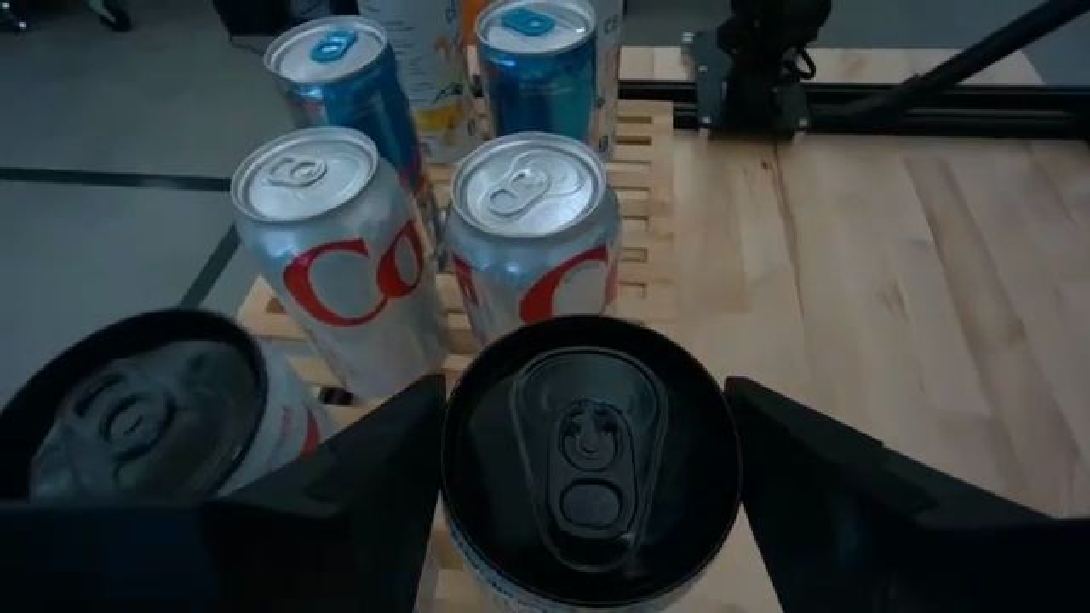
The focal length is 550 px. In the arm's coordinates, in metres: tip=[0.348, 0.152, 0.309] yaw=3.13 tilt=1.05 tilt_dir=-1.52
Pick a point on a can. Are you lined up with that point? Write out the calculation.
Can: at (593, 460)
Going straight down, the gripper lands at: (599, 408)
Gap right in the image ≈ -0.001 m
Gap up in the image ≈ -0.013 m
Image right, in the arm's axes = (cos(yaw), sin(yaw)) = (cos(3.13), sin(3.13)) = (-1.000, 0.012)
Image up, in the arm's axes = (-sin(yaw), cos(yaw)) = (-0.012, -1.000)
Move = gap right × image right + gap up × image up = -0.001 × (-1.000, 0.012) + (-0.013) × (-0.012, -1.000) = (0.001, 0.013) m
New position = tip + move = (0.348, 0.152) + (0.001, 0.013) = (0.349, 0.165) m
Length of the move = √(0.001² + 0.013²) = 0.013 m
Lined up (within 0.02 m)? 0.013 < 0.02, so yes
